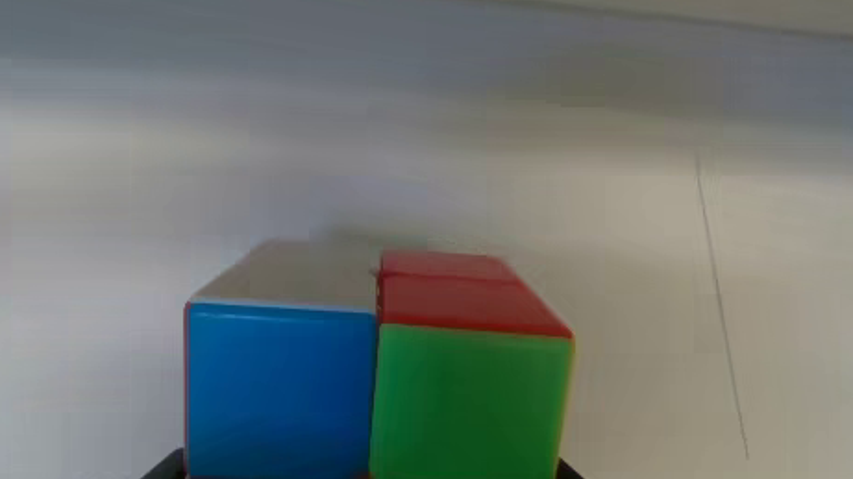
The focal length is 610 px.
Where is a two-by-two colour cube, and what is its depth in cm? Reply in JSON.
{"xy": [378, 363], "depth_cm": 7.2}
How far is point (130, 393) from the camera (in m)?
0.153
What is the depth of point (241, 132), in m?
0.184
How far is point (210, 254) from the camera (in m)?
0.169
